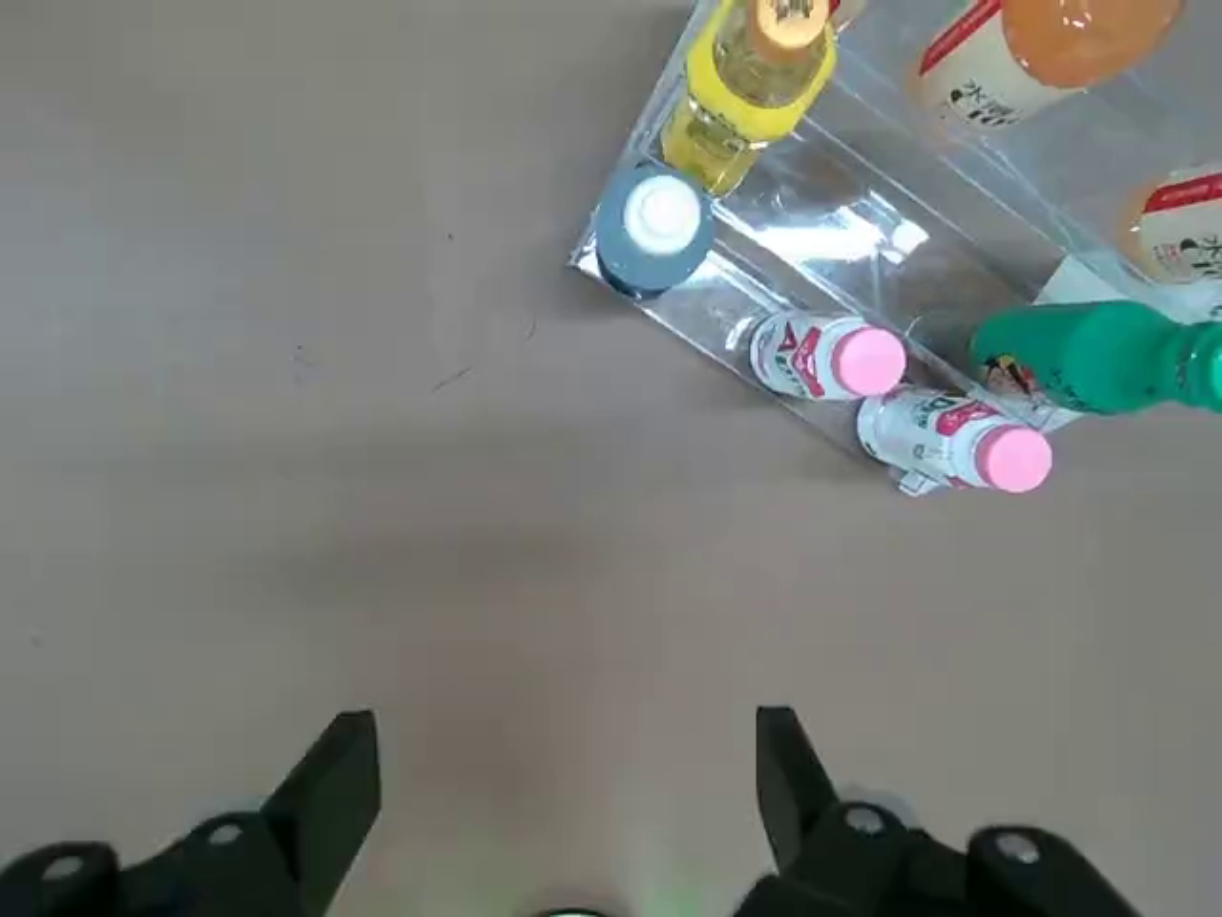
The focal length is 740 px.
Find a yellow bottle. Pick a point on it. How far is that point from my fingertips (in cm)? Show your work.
Where the fingertips would meet: pixel (573, 721), depth ≈ 15.6 cm
Yellow bottle: pixel (760, 58), depth ≈ 30.4 cm
Forward = object depth − fingertip depth = 30.4 − 15.6 = 14.8 cm
Right of the fingertips ≈ 7.0 cm
Down from the fingertips ≈ -22.2 cm
Straight-line distance = √(forward² + right² + down²) = √(14.8² + 7.0² + (-22.2)²) = 27.6 cm
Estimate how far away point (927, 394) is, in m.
0.540
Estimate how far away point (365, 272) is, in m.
0.600
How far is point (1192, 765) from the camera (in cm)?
69.5
